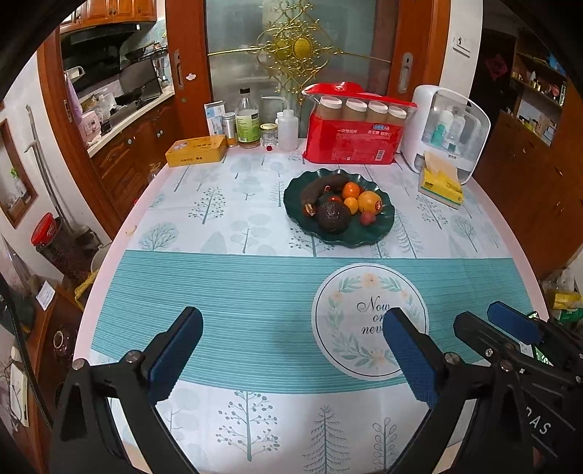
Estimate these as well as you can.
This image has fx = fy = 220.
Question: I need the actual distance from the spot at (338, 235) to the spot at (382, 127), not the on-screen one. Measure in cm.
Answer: 34.8 centimeters

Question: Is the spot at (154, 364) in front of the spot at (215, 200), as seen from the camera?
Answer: Yes

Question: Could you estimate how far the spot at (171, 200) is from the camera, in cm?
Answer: 49.5 centimeters

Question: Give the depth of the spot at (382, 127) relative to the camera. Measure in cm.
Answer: 50.2 centimeters

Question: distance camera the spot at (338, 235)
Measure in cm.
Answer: 41.9 centimeters

